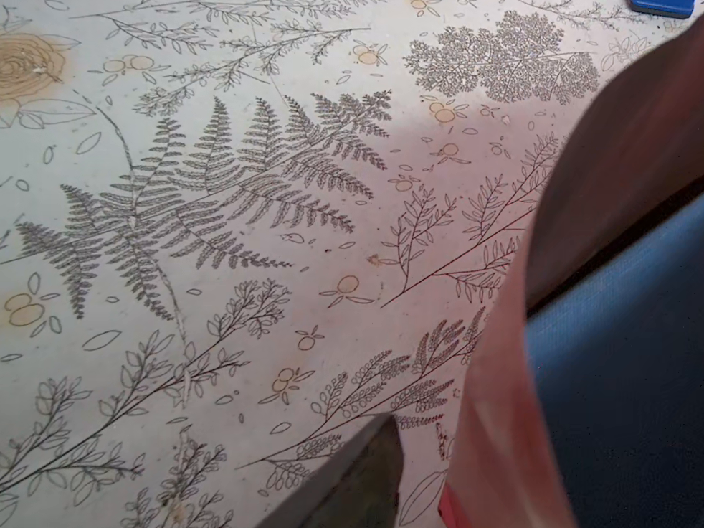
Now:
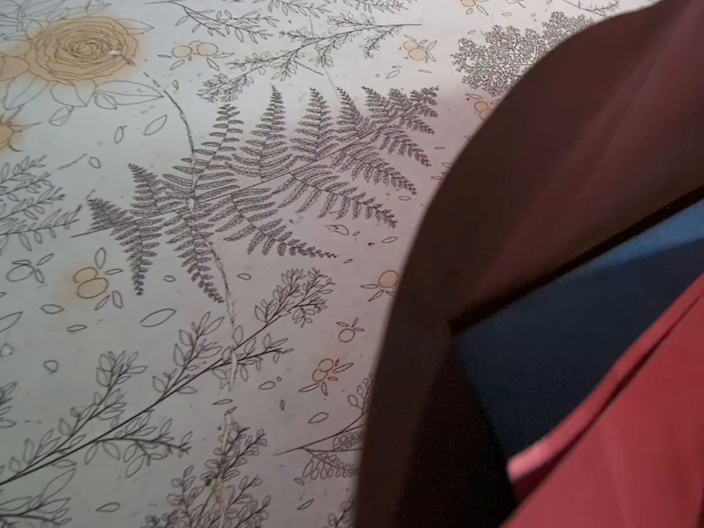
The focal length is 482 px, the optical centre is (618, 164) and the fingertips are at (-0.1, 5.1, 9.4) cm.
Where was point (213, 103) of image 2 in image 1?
[152, 118]
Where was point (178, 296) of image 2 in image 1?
[123, 317]
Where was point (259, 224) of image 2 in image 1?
[207, 238]
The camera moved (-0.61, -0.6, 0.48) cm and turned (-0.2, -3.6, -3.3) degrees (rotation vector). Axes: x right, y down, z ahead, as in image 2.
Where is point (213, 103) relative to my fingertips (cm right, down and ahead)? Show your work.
Match in image 1: (152, 118)
Lens distortion: small
Corrected for the turn = (152, 118) rotated by (0.2, 3.6, 3.3) degrees = (210, 94)
Parallax in y = 94 - 103 = -9 px, too small to triangulate
Depth ≈ 24.7 cm
Right of the camera = (x - centre x) × depth / focal length = (213 - 618) × 24.7 / 482 = -20.8 cm
Down from the camera = (y - centre y) × depth / focal length = (103 - 164) × 24.7 / 482 = -3.1 cm
From the fingertips = (right, down, depth) - fingertips = (-20.8, -3.1, 24.7) - (-0.1, 5.1, 9.4) = (-20.7, -8.2, 15.3) cm
Would closing now pinch that exact spot? no
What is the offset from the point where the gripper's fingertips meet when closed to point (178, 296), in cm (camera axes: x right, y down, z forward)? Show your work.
Match in image 1: (123, 317)
Lens distortion: small, but non-square pixels can throw off triangulation
Depth ≈ 19.9 cm
Right of the camera ≈ -18.2 cm
Down from the camera ≈ 5.1 cm
From the fingertips = (right, down, depth) - fingertips = (-18.2, 5.1, 19.9) - (-0.1, 5.1, 9.4) = (-18.1, 0.0, 10.5) cm
Would closing now pinch that exact spot? no
